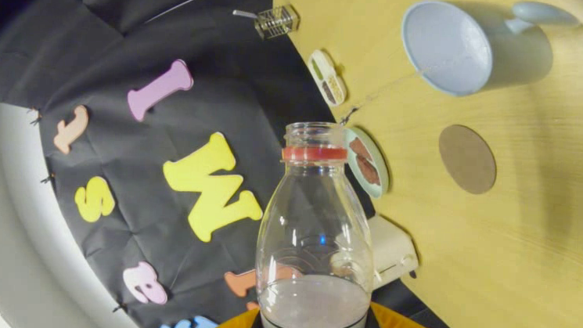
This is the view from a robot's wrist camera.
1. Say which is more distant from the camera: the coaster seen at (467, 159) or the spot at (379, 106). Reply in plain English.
It would be the spot at (379, 106).
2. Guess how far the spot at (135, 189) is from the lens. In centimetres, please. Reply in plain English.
It's roughly 91.0 cm from the lens.
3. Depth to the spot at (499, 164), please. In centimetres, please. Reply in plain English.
I'd estimate 21.6 cm.
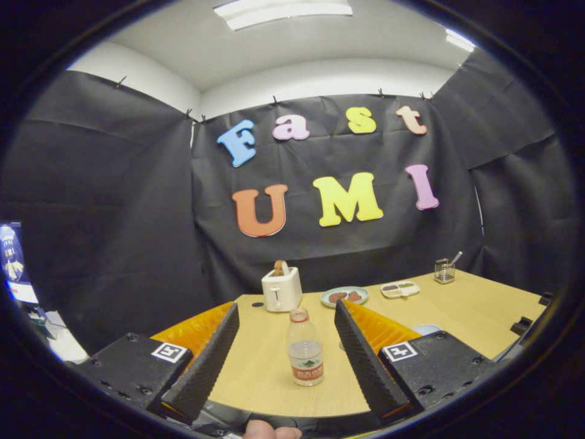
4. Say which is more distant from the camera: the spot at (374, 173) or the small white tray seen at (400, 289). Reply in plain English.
It would be the spot at (374, 173).
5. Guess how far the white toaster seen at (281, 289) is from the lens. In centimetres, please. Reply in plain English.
It's roughly 70.6 cm from the lens.
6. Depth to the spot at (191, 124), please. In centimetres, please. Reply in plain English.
I'd estimate 121.6 cm.
